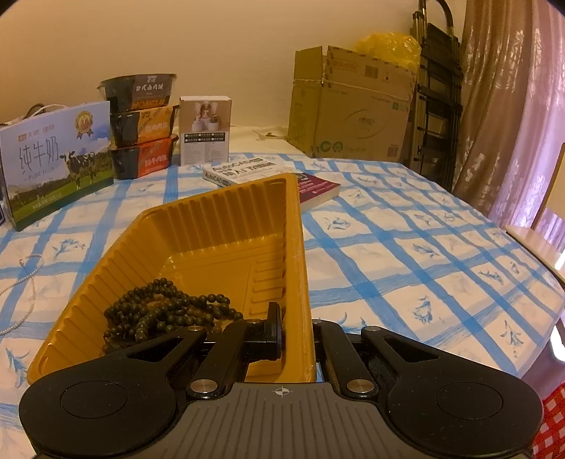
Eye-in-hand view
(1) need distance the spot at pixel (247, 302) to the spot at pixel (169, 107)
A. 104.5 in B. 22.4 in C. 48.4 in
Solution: B
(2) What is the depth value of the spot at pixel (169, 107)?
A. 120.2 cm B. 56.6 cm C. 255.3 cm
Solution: B
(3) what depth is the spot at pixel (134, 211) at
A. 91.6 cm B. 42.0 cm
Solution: B
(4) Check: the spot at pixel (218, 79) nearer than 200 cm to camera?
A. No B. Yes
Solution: B
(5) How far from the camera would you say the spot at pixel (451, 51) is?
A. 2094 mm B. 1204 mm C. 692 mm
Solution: B
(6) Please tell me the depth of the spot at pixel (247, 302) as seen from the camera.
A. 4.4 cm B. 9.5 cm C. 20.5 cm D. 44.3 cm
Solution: C
